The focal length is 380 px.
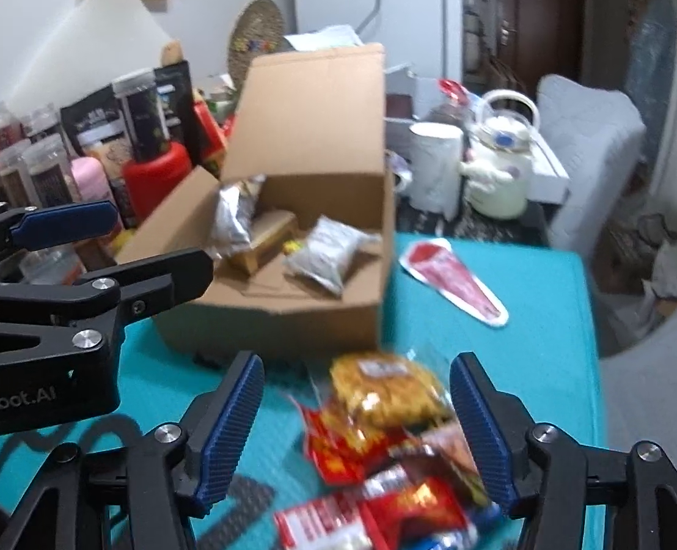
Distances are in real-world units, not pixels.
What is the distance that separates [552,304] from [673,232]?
5.541 feet

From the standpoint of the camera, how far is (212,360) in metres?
0.367

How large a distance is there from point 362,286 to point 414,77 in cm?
56.8

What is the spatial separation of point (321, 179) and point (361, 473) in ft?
1.183

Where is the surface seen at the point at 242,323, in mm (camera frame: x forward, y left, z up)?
(318, 84, -42)

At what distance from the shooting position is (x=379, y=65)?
20.01 inches

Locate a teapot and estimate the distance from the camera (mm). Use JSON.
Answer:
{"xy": [500, 174], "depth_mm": 473}

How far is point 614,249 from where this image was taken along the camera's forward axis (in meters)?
1.321

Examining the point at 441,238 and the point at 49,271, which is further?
the point at 441,238

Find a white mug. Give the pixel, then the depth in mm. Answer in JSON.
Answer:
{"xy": [435, 165], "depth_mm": 523}

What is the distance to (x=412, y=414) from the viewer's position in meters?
0.263

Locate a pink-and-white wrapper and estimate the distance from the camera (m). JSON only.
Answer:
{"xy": [457, 281], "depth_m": 0.412}

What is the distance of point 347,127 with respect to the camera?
0.486 metres

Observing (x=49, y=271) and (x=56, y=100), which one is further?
(x=56, y=100)

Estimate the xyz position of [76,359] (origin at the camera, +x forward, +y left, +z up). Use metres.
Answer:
(0.064, 0.055, -0.018)

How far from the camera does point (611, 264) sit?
4.368 feet

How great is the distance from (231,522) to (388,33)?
1.126m

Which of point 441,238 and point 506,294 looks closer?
point 506,294

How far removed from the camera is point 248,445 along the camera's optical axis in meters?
0.290

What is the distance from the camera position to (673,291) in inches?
39.86

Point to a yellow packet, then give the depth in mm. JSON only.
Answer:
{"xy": [387, 388], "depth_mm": 273}
